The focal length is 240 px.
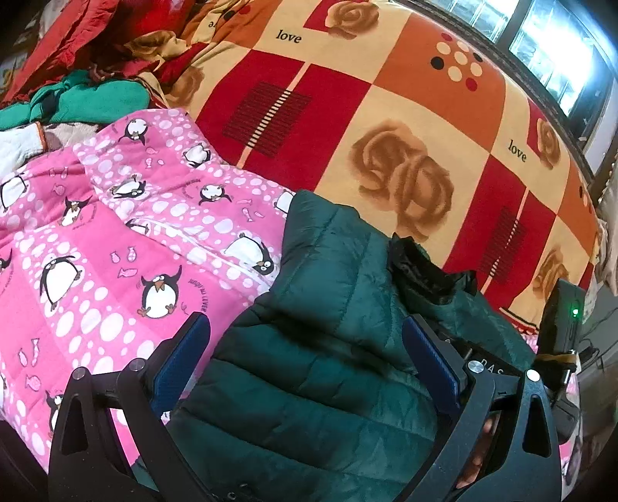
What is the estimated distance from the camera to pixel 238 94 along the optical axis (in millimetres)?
365

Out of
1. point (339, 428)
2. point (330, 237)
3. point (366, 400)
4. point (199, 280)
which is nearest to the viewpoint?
point (339, 428)

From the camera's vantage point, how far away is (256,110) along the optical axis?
36.8cm

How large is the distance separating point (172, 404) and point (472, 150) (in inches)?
20.13

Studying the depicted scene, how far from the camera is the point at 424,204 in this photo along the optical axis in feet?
1.199

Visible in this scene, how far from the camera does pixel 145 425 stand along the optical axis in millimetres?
40

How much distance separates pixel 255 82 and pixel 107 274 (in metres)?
0.409

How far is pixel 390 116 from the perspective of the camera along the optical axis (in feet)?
1.134

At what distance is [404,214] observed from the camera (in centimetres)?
37.1

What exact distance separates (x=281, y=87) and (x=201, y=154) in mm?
197

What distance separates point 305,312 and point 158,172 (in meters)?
0.283

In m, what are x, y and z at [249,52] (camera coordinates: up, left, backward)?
(0.418, 0.118, -0.354)

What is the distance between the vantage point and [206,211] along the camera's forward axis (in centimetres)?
25.5

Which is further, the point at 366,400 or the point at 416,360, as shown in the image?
the point at 366,400

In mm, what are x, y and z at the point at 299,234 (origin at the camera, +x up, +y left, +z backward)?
(18, 6, -235)

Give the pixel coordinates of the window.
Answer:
[556,58]

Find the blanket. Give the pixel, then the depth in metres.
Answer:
(406, 115), 0.340 metres

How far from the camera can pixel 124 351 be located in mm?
125
